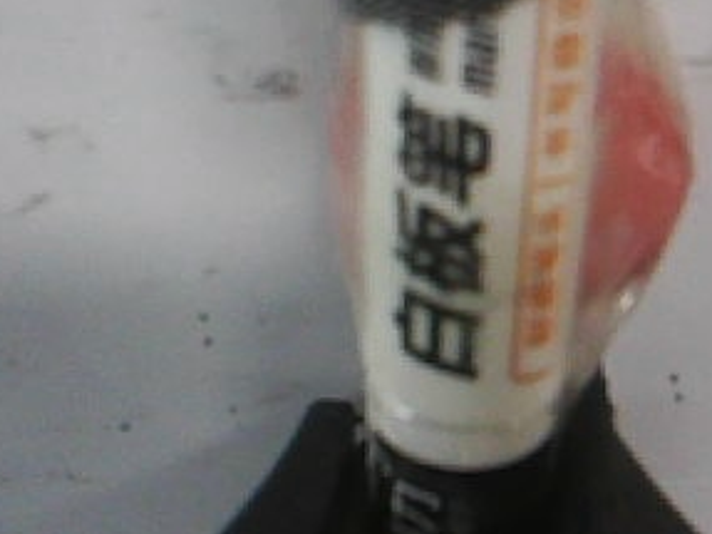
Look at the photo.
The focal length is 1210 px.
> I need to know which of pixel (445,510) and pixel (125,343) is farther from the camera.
pixel (125,343)
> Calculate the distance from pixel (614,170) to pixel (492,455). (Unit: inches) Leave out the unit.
1.0
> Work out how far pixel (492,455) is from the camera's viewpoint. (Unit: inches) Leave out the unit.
3.7
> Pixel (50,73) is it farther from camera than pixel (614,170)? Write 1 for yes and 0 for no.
1
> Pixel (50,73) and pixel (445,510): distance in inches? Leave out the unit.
2.0
